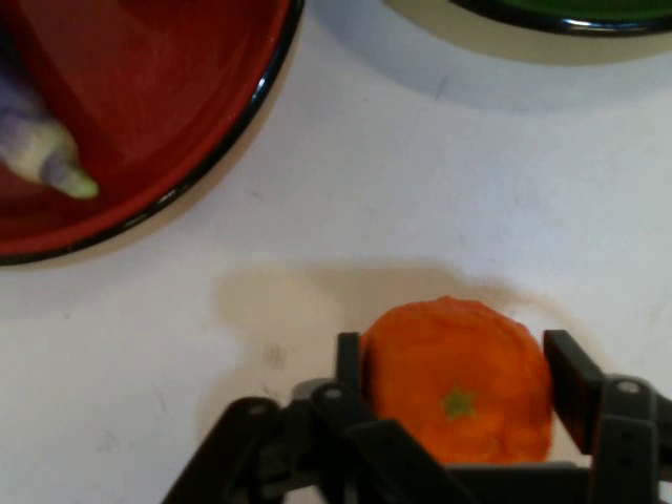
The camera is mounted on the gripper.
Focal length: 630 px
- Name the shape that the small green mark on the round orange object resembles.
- Star
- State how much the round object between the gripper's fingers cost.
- I can't tell its price from the photo.
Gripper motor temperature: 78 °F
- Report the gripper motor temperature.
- The gripper motor temperature is 78 °F.
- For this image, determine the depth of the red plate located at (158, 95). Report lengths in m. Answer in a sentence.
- It's about 0.256 m away.
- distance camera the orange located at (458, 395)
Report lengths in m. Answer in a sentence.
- It's about 0.153 m away.
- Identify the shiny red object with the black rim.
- It is a red plate.
